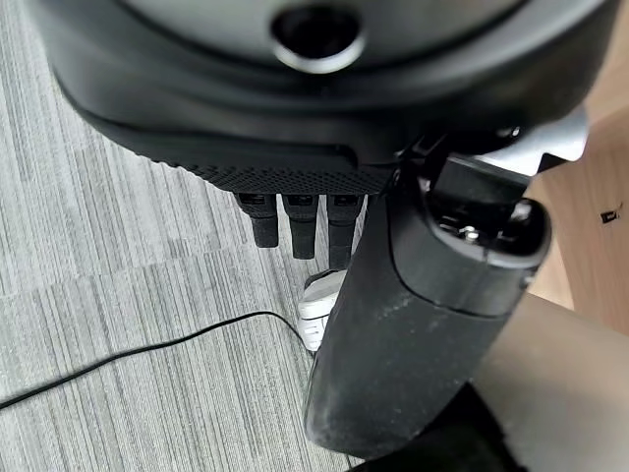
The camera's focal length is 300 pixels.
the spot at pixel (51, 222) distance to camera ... 0.629 meters
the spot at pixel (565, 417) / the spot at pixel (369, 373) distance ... 0.055 meters
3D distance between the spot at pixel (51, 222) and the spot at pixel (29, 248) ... 0.068 meters
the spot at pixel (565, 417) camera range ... 0.082 meters
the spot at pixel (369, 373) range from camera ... 0.091 meters
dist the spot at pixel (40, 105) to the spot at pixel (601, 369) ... 0.934 meters
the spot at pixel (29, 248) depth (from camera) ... 0.620 meters
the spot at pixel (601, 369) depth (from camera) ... 0.091 meters
